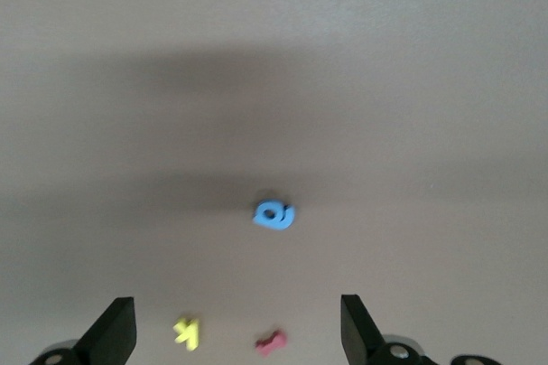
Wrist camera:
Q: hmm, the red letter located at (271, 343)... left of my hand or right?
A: right
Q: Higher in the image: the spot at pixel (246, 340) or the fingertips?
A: the fingertips
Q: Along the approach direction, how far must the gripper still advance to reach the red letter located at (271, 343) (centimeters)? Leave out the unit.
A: 18.0
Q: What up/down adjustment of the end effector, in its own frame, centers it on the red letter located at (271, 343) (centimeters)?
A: 13.6 down
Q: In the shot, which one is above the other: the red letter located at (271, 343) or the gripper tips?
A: the gripper tips
